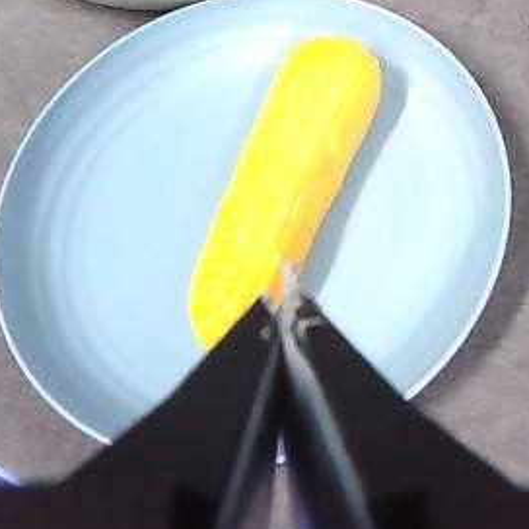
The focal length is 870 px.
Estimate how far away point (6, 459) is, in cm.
32.2
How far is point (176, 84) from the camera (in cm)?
38.7
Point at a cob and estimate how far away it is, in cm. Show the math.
Pixel: (286, 185)
Edge pixels: (234, 172), (326, 215)
Size in the image = √((326 − 234)² + (215 − 172)²) = 102 px
Actual size ≈ 3.8 cm
Depth = focal length × actual size / size in the image = 870 × 3.8 / 102 = 32.4 cm
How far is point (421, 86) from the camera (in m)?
0.36
